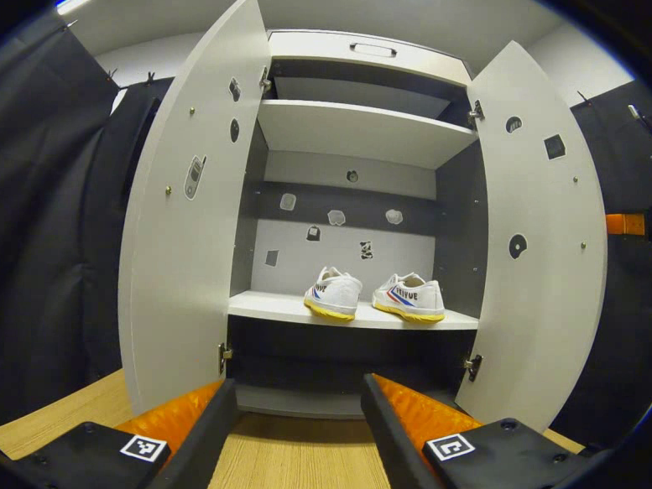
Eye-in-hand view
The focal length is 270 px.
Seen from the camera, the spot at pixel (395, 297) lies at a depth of 45.5 cm.
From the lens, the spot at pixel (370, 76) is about 53.8 cm away.
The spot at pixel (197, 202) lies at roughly 26.9 cm from the camera.
